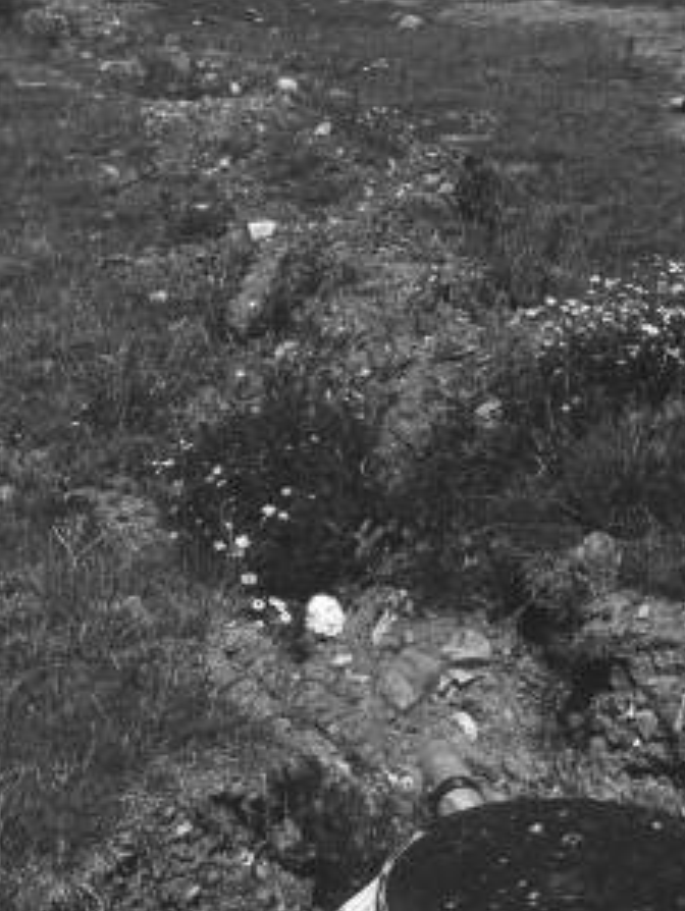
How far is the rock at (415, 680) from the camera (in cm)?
518.8
